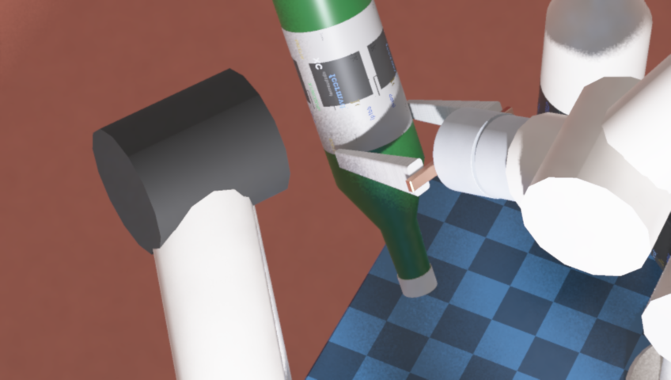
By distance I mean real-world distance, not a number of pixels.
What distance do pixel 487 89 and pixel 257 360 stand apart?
1.997 metres

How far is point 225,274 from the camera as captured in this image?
4.175 ft

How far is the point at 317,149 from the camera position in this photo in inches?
124.43

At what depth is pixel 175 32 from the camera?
10.859 ft

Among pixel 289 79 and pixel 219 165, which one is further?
pixel 289 79

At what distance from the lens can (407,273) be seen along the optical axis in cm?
183.8

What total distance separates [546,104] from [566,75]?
0.056 metres

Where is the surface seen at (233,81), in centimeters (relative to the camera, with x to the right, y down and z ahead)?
(-6.0, -6.3, 130.0)

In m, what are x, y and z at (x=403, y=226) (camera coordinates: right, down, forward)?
(0.056, 0.030, 1.816)

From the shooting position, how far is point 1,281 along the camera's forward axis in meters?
3.011

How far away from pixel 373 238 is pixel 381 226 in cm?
123.9

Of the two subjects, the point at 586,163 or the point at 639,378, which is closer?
the point at 586,163

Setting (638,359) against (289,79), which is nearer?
(638,359)

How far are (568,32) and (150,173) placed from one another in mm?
643

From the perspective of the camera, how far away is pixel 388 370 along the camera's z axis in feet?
6.237

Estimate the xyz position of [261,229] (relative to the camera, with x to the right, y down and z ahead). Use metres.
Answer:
(-0.102, 0.054, 3.067)

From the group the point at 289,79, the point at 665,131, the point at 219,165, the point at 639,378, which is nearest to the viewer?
the point at 219,165

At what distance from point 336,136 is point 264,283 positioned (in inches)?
19.02

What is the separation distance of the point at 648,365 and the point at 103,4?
1.666 metres

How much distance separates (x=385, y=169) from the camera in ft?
5.615

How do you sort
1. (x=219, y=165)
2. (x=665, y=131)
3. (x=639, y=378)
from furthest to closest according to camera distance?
(x=639, y=378), (x=665, y=131), (x=219, y=165)

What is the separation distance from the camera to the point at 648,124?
1.532 meters

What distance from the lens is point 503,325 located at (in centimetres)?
193.1
